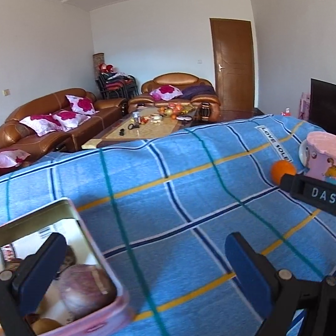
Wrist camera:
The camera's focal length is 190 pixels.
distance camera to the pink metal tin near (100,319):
90 mm
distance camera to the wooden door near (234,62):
3436 mm
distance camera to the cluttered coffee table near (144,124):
1665 mm
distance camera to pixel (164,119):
1762 mm
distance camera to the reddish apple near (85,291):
103 mm
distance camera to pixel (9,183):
213 mm
